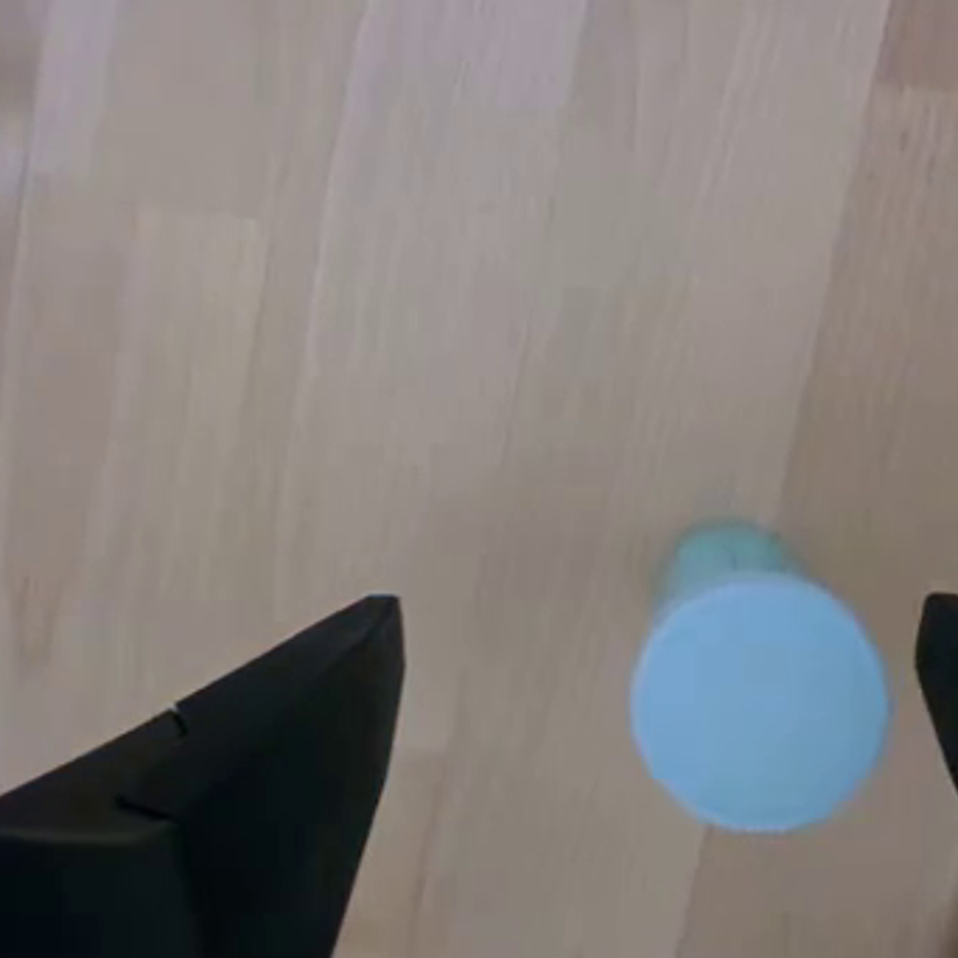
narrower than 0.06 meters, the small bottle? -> yes
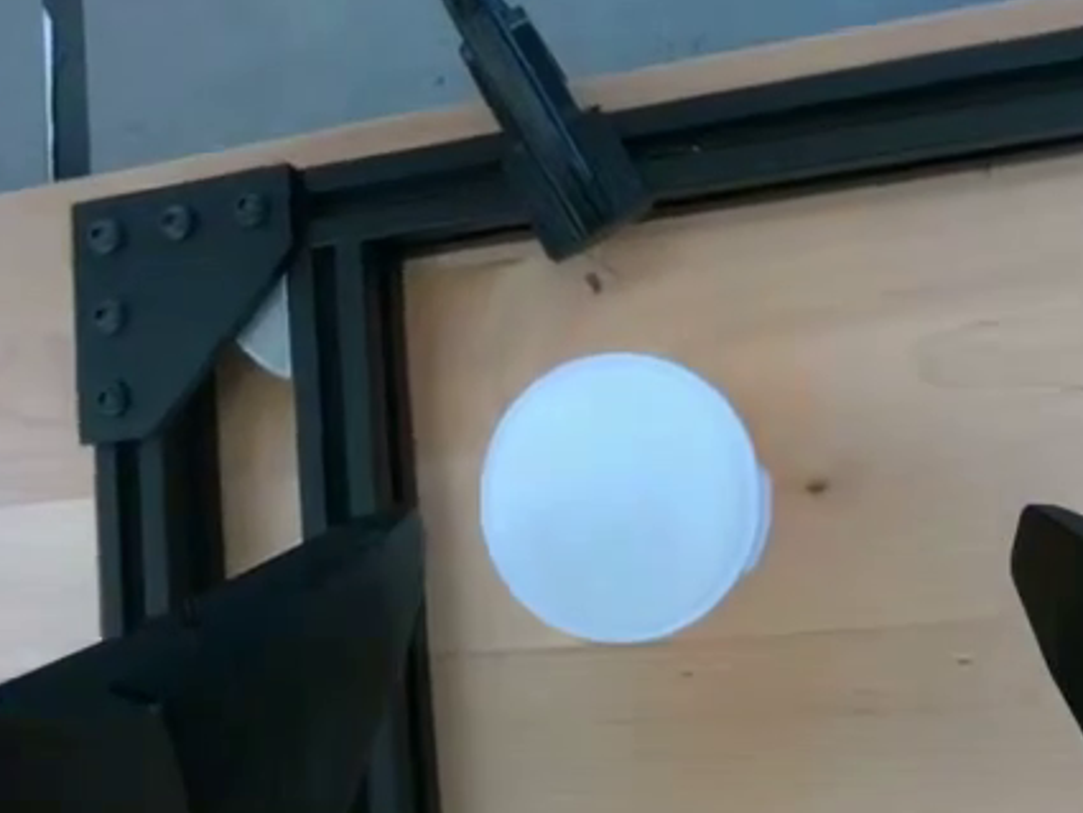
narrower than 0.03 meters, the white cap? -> no
